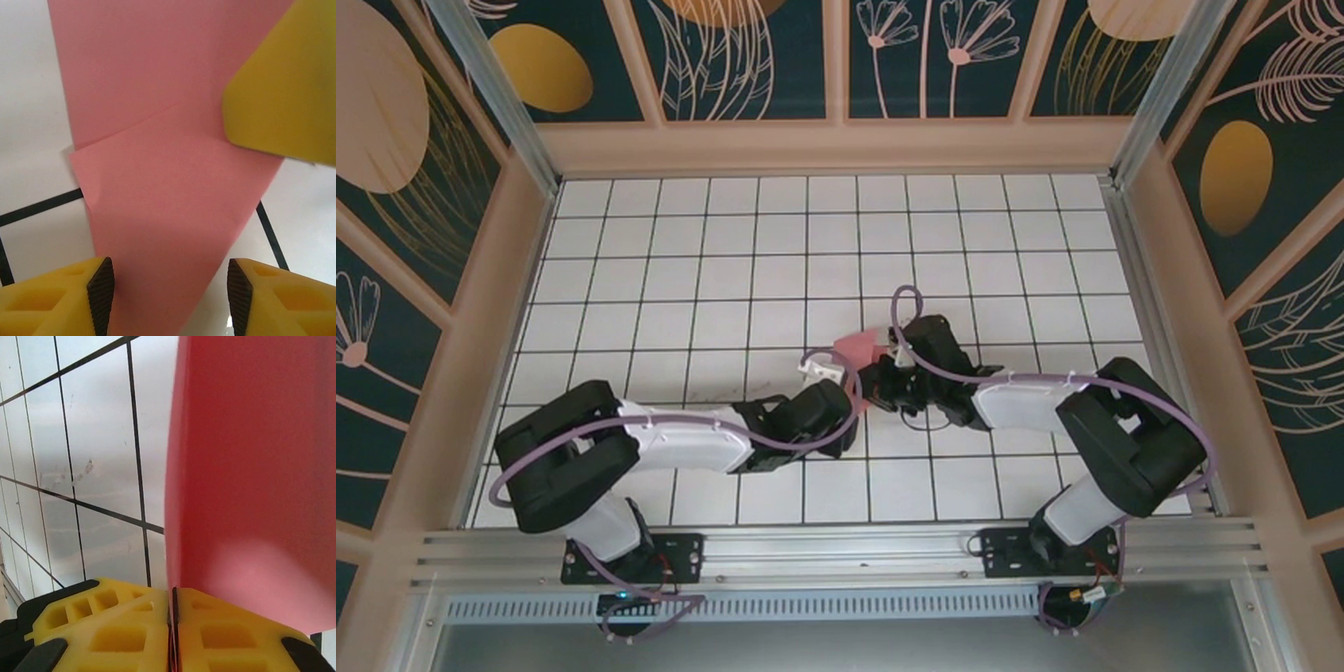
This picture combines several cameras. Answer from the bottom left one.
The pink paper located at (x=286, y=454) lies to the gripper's right.
